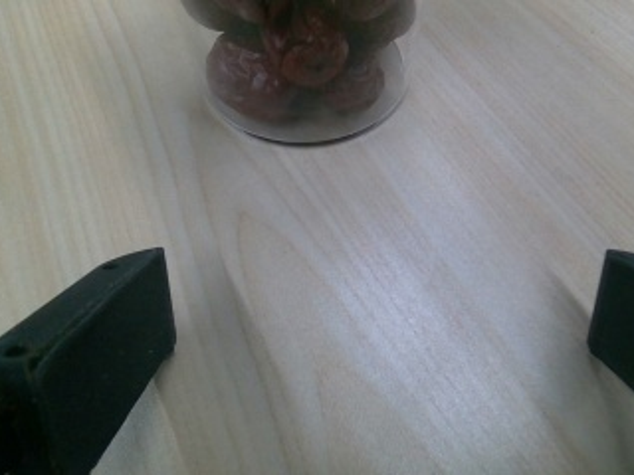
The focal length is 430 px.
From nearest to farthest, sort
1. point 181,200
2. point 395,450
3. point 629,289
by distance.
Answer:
point 629,289, point 395,450, point 181,200

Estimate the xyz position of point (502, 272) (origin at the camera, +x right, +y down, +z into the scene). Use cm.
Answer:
(5.7, 1.1, 12.9)

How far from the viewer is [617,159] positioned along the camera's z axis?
14.6 cm

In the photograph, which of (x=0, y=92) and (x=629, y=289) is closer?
(x=629, y=289)

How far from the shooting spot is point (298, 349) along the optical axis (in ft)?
0.401

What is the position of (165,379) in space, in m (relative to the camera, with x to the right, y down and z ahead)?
(-0.039, 0.036, 0.112)

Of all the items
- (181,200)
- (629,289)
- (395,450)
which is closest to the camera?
(629,289)

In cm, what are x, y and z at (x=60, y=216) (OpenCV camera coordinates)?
(-8.5, -0.7, 14.7)

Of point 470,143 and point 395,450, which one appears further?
point 470,143

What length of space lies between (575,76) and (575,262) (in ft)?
0.276

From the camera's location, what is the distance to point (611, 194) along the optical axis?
0.139 m

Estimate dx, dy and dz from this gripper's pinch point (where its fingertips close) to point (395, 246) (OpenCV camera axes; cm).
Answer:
(0.9, -0.4, 2.3)

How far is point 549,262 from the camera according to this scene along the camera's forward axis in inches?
5.11

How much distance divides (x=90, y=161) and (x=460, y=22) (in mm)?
160

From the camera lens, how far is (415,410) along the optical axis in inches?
4.41

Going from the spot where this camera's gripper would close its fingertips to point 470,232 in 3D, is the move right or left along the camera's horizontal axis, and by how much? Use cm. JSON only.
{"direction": "right", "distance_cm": 3.4}

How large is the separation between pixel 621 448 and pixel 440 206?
0.082 m

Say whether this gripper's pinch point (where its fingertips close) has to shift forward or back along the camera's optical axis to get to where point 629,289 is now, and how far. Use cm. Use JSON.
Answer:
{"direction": "back", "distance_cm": 3.8}

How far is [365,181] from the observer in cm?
14.8

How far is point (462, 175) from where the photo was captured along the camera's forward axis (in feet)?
0.481

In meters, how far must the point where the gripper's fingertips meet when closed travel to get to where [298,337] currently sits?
0.033

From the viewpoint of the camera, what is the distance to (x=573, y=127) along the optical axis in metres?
0.154

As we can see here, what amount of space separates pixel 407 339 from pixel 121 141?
0.403 ft

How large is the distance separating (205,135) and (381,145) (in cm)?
6.5

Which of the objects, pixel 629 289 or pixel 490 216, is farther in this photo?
pixel 490 216

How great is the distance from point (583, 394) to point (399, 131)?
0.102m

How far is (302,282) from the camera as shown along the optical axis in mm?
131
